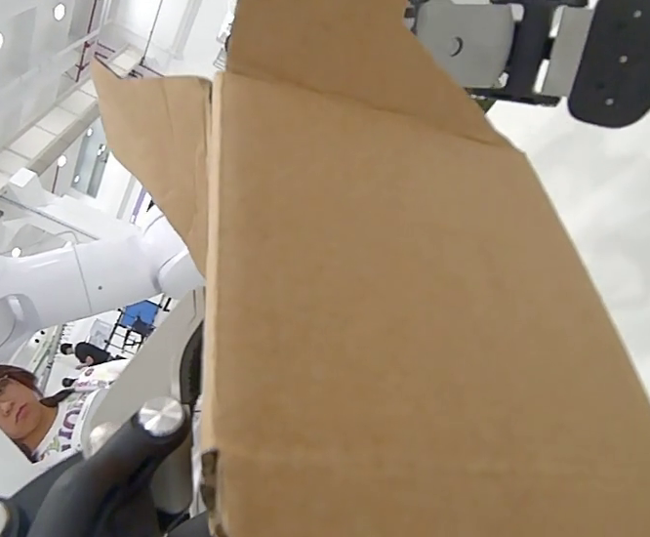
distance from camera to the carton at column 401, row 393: 6.4 cm
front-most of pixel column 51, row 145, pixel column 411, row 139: pixel column 411, row 139
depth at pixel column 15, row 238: 489.4 cm
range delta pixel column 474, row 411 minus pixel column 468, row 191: -2.7 cm
